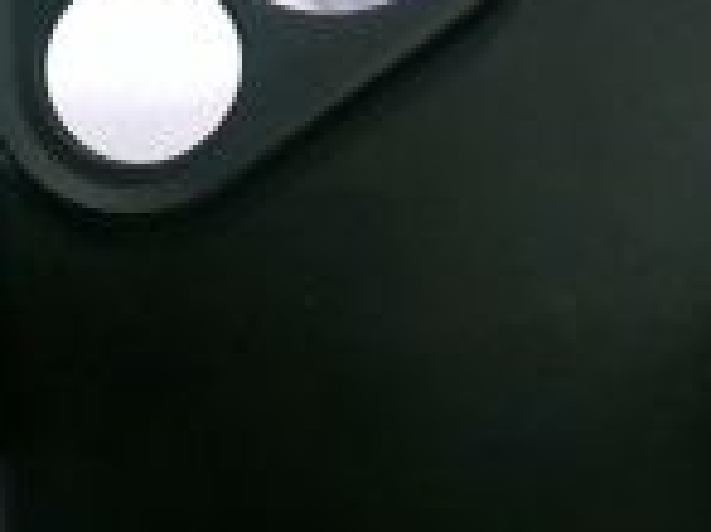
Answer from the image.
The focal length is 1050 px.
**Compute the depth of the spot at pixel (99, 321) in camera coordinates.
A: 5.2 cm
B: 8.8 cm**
B: 8.8 cm

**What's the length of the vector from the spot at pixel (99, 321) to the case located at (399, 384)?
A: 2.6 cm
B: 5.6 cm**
A: 2.6 cm

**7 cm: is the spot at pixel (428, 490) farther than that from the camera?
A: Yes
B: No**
A: Yes

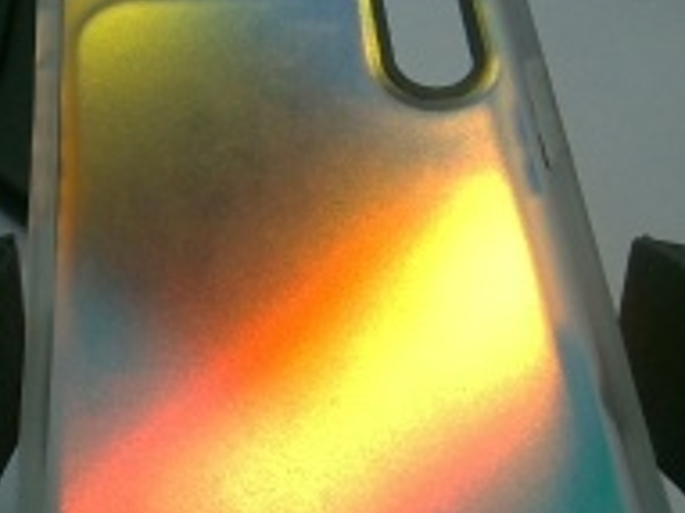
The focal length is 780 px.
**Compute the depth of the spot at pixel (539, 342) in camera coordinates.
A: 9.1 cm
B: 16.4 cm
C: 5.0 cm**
A: 9.1 cm

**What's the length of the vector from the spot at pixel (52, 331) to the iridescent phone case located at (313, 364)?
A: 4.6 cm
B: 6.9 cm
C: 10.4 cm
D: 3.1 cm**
D: 3.1 cm

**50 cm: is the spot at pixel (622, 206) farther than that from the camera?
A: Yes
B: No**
B: No

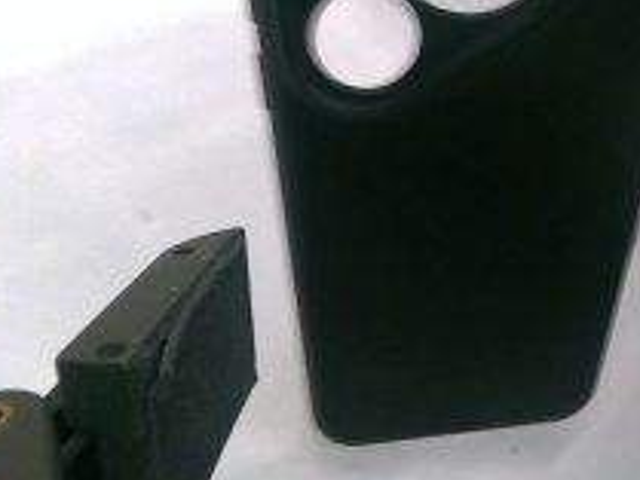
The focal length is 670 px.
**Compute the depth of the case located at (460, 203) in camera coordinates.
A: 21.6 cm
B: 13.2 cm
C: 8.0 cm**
B: 13.2 cm

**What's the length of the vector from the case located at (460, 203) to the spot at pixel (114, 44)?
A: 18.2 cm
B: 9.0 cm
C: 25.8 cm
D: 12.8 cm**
A: 18.2 cm

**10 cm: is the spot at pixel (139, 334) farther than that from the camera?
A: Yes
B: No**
B: No

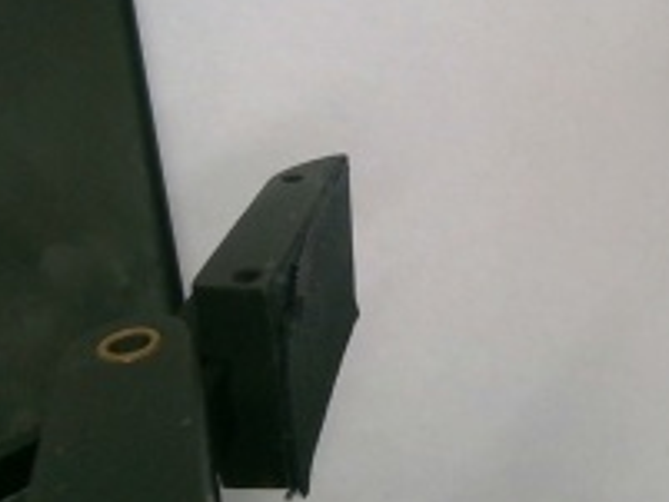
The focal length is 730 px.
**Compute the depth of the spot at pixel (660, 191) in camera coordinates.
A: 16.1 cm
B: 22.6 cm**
B: 22.6 cm

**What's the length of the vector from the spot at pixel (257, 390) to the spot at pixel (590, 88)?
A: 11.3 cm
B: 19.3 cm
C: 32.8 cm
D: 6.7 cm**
B: 19.3 cm

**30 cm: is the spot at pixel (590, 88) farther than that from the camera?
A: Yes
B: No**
B: No

